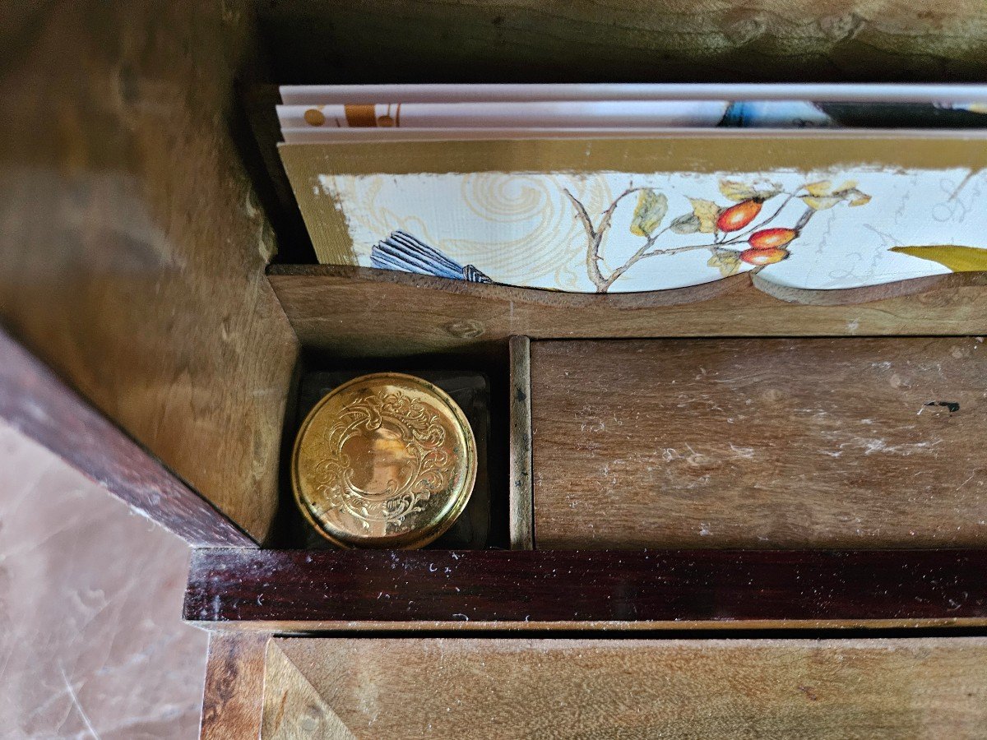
the round gold compact est. width: 50 millimetres
the round gold compact depth (from camera): 243 millimetres
